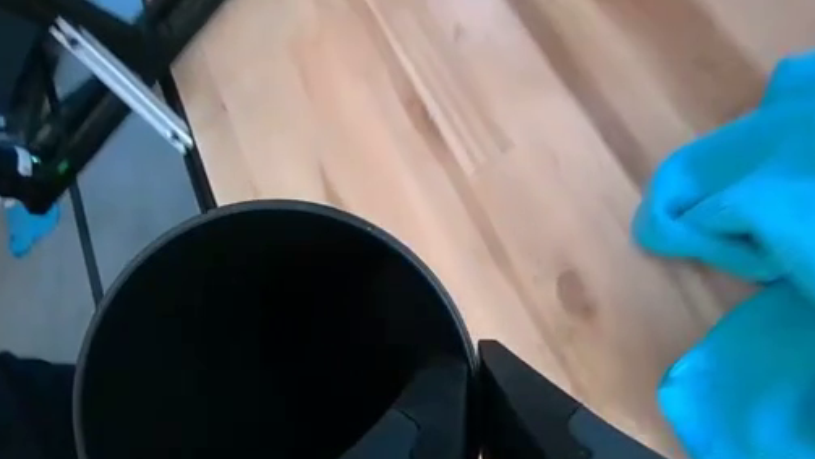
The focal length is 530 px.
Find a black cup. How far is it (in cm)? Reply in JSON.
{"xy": [276, 318], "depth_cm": 13.9}
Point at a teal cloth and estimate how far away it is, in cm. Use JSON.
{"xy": [791, 200], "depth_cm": 22.6}
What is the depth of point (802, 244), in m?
0.217
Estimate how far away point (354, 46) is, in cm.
44.7
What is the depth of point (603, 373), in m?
0.315
